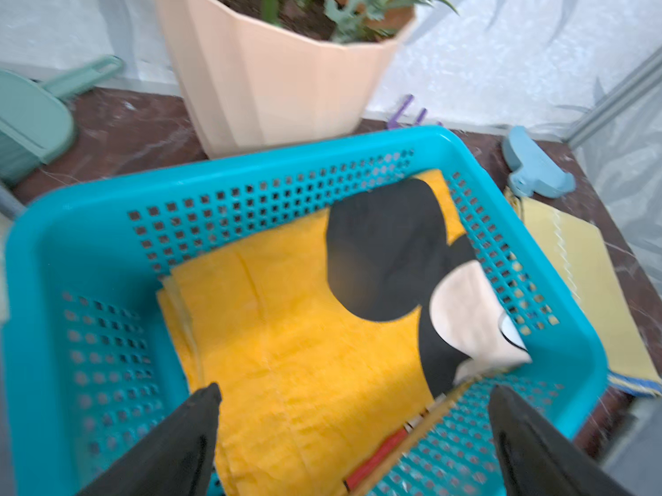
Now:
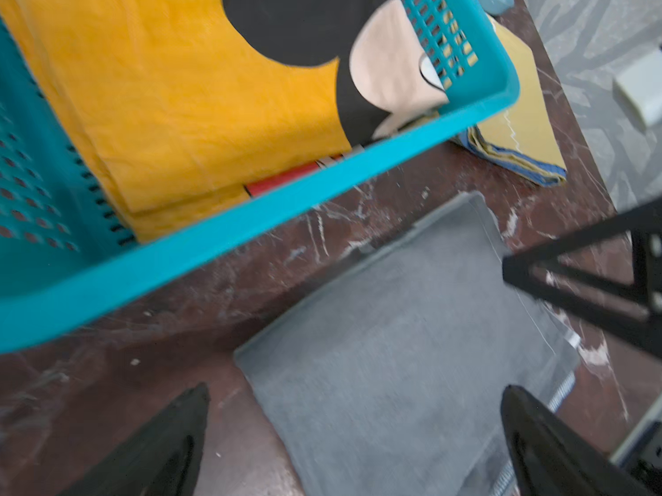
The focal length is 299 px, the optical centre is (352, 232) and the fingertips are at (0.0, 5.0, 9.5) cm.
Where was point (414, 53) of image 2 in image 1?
[494, 313]
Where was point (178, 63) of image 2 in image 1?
[291, 347]
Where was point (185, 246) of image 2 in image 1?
out of view
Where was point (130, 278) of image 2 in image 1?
out of view
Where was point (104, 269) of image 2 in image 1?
out of view
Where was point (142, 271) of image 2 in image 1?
out of view
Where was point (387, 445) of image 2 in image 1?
out of view
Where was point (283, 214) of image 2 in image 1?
out of view
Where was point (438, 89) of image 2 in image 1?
[520, 348]
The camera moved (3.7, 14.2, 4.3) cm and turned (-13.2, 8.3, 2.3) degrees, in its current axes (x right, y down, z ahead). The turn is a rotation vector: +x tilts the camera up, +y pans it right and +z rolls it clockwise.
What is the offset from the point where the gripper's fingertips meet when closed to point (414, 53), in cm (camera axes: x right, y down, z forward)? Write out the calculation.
Same point in image 1: (494, 313)
Lens distortion: small, but non-square pixels can throw off triangulation
Depth ≈ 26.0 cm
Right of the camera ≈ 5.4 cm
Down from the camera ≈ -14.6 cm
Offset = (right, down, depth) - fingertips = (5.4, -14.6, 26.0) - (0.0, 5.0, 9.5) = (5.4, -19.6, 16.5) cm
Is that point where the fingertips would close? no
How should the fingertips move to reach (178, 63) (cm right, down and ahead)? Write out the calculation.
Same point in image 1: (291, 347)
Lens distortion: small, but non-square pixels can throw off triangulation
Depth ≈ 20.4 cm
Right of the camera ≈ -11.9 cm
Down from the camera ≈ -10.8 cm
Offset = (right, down, depth) - fingertips = (-11.9, -10.8, 20.4) - (0.0, 5.0, 9.5) = (-11.9, -15.8, 10.9) cm
Is that point where the fingertips would close? no
